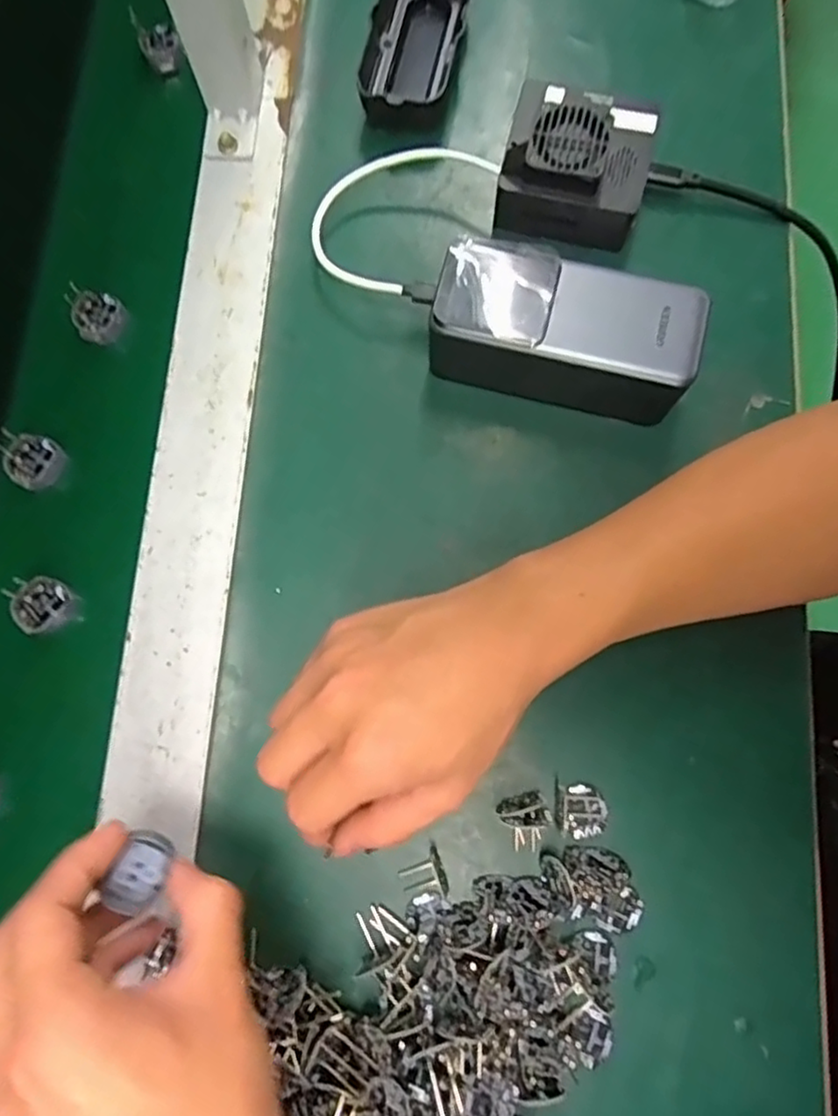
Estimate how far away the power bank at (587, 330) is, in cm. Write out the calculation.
Edges: (432, 302), (699, 366)
Actual size ≈ 13.9 cm
Size in the image = sqrt((699 - 432)^2 + (366 - 302)^2) = 275 px
Focal length ≈ 660 px
Depth = focal length * actual size / size in the image = 660 * 13.9 / 275 = 33.4 cm
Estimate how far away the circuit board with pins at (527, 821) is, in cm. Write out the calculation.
Edges: (509, 796), (536, 851)
Actual size ≈ 2.9 cm
Size in the image = sqrt((536 - 509)^2 + (851 - 796)^2) = 61 px
Depth = focal length * actual size / size in the image = 660 * 2.9 / 61 = 31.4 cm
